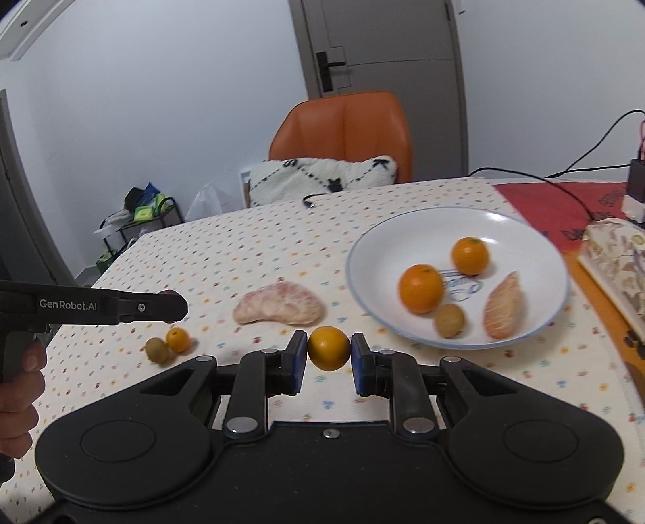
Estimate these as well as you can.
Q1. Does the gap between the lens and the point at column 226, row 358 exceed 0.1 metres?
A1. Yes

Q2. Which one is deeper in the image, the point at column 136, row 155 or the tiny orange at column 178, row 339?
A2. The point at column 136, row 155

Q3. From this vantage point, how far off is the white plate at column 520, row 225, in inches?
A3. Roughly 10.9 inches

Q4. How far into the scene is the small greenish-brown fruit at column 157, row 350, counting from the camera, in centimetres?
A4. Roughly 24.8 centimetres

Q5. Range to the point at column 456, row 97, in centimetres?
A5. Roughly 143.8 centimetres

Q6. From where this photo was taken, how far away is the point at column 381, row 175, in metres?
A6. Roughly 0.782 metres

